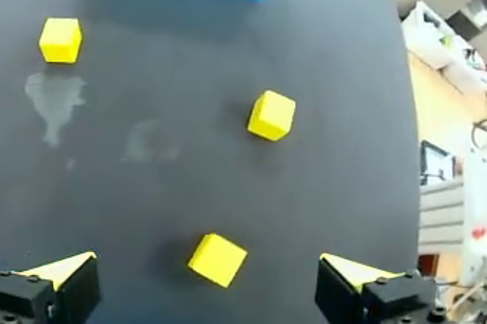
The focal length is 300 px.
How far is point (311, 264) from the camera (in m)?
0.259
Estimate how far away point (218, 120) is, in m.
0.275
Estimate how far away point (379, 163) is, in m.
0.310
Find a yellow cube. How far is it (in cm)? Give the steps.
Pixel: (218, 258)
Edges: (206, 278), (228, 240)
Span in the image = sqrt((228 - 206)**2 + (278 - 240)**2) = 44 px
True span ~ 3.3 cm
Depth = focal length * true span / span in the image = 300 * 3.3 / 44 = 22.5 cm
